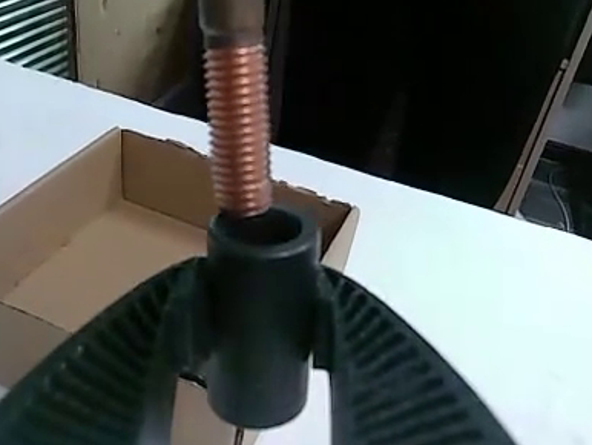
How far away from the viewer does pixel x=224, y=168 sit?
0.120m
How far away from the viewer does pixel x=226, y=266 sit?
0.120m
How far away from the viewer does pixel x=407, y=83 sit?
0.902m
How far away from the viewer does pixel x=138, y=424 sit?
0.092m
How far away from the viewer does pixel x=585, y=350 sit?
0.385m
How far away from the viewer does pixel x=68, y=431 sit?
0.089m
